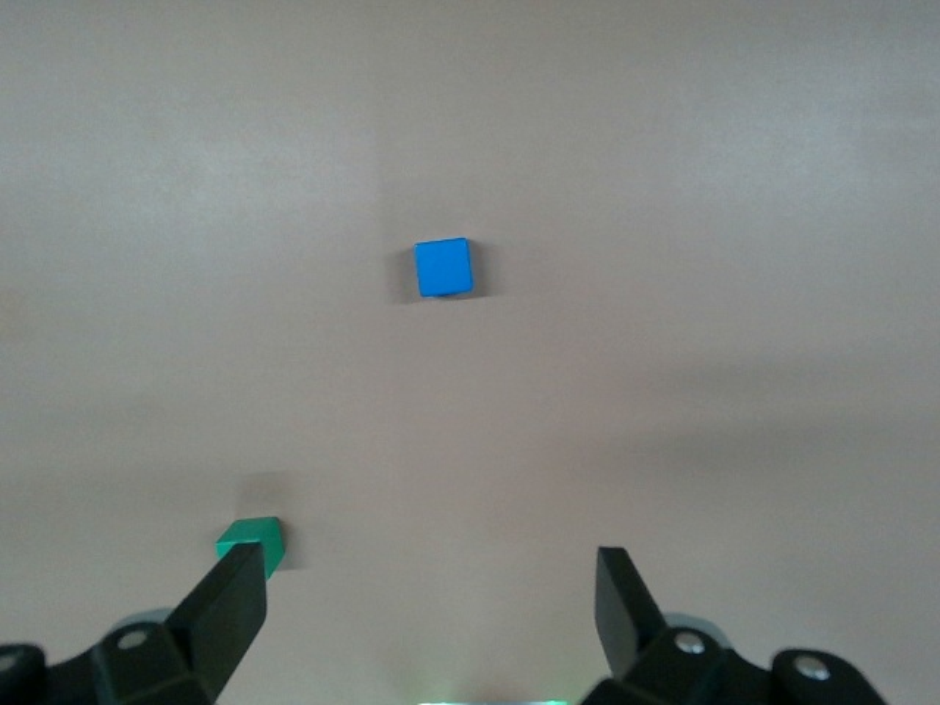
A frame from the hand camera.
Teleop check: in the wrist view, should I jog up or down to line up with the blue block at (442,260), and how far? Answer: Up: 104 millimetres.
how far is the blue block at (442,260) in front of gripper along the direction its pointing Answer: 372 millimetres.
